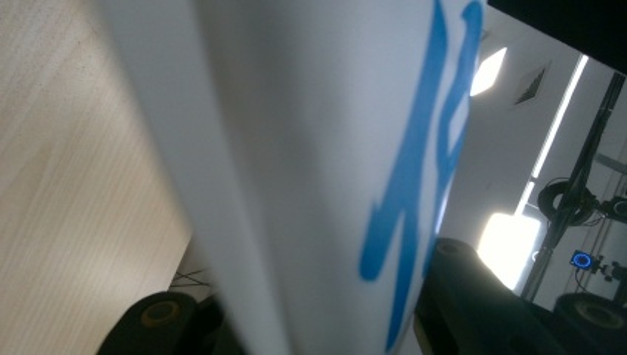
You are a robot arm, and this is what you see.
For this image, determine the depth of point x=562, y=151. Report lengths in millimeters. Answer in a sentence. Point x=562, y=151 sits 1384 millimeters from the camera.
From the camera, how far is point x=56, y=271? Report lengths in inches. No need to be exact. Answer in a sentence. From the viewpoint of this photo, point x=56, y=271 is 8 inches away.
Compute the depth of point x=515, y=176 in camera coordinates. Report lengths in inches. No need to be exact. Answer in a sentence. Point x=515, y=176 is at a depth of 60 inches.
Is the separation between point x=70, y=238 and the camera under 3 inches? no
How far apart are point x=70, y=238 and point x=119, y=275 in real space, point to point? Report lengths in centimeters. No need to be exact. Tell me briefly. Straight-line distance, point x=70, y=238 to point x=119, y=275: 11 centimeters.
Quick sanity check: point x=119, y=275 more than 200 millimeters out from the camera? yes
